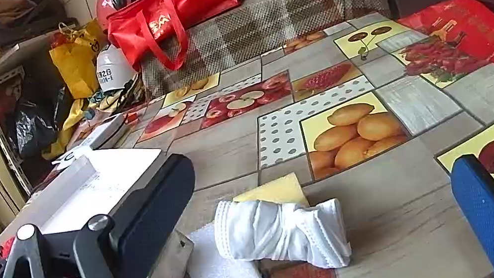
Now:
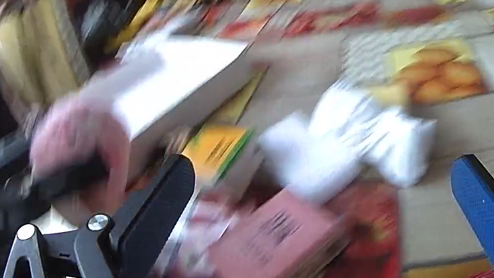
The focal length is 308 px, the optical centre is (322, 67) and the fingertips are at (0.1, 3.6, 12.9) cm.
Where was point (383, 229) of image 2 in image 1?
out of view
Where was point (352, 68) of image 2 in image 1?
[270, 147]
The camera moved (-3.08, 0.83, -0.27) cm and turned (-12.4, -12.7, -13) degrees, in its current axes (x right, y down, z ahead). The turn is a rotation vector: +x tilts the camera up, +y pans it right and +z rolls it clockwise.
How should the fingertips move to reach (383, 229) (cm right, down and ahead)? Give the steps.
Match in image 1: out of view, so can't triangulate
Estimated depth ≈ 17.3 cm
Right of the camera ≈ 3.8 cm
Down from the camera ≈ 10.3 cm
Offset = (right, down, depth) − fingertips = (3.8, 10.3, 17.3) − (0.1, 3.6, 12.9) = (3.7, 6.7, 4.4) cm
Between the fingers? no
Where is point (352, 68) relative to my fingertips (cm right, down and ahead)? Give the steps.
Match in image 1: (270, 147)
Lens distortion: too large to triangulate
Estimated depth ≈ 36.9 cm
Right of the camera = (x − centre x) × depth ÷ focal length = (352 − 322) × 36.9 ÷ 308 = 3.6 cm
Down from the camera = (y − centre y) × depth ÷ focal length = (68 − 67) × 36.9 ÷ 308 = 0.1 cm
Offset = (right, down, depth) − fingertips = (3.6, 0.1, 36.9) − (0.1, 3.6, 12.9) = (3.5, -3.5, 24.0) cm
Between the fingers? no
